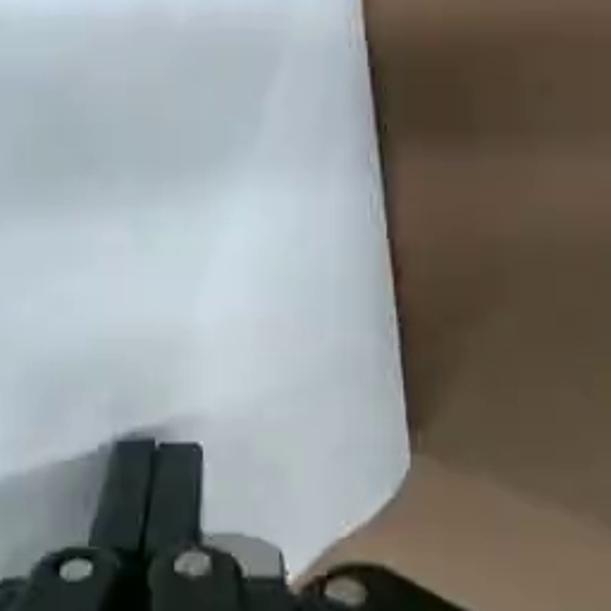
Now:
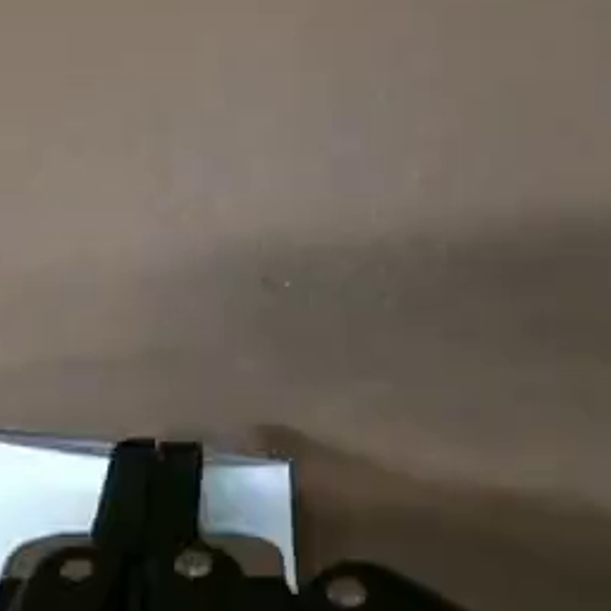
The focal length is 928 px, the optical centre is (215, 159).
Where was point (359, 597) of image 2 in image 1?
on the gripper
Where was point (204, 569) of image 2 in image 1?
on the gripper
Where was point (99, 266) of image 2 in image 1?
out of view
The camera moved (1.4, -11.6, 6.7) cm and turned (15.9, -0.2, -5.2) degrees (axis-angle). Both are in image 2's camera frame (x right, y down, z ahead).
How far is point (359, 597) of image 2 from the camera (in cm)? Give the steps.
Same point in image 1: it moves with the camera, so can't triangulate
Depth ≈ 10.0 cm
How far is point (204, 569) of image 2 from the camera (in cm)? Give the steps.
Same point in image 1: it moves with the camera, so can't triangulate
Depth ≈ 10.7 cm
